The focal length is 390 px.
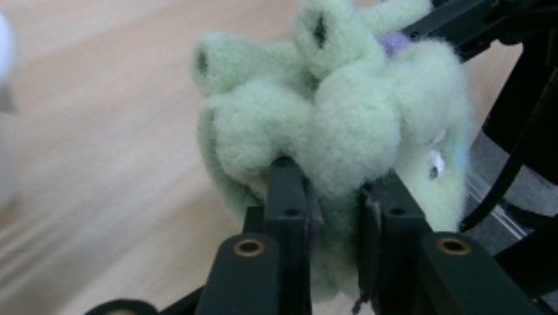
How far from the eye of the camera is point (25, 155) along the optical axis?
153 mm

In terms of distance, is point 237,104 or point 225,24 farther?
point 225,24

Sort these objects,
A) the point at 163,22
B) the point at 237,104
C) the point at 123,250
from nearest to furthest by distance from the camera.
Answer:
the point at 237,104, the point at 123,250, the point at 163,22

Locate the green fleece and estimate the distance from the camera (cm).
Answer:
[337,123], 8.5 cm

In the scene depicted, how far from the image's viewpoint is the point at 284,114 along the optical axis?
9.4cm

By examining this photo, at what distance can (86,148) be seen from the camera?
0.535 feet

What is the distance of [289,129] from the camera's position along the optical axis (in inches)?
3.69

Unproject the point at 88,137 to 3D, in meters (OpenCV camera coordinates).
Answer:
(-0.080, -0.008, 0.165)

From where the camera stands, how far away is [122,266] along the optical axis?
0.484 feet

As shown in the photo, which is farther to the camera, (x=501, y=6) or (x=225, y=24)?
(x=225, y=24)

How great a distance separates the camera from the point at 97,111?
0.566 ft

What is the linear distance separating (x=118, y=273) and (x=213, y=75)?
0.090 meters

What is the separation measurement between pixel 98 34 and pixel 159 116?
0.052m

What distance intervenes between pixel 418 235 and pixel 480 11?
0.101m

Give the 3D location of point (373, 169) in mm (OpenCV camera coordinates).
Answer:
(21, 3, 87)

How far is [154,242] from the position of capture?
156 millimetres

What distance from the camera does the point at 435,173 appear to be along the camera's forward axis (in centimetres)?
10.5

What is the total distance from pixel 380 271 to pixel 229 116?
5.0 centimetres
